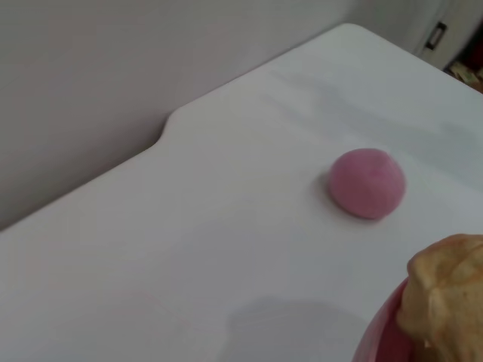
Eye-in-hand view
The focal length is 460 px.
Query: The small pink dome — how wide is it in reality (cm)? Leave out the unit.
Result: 6.4
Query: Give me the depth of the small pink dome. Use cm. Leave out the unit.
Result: 38.9
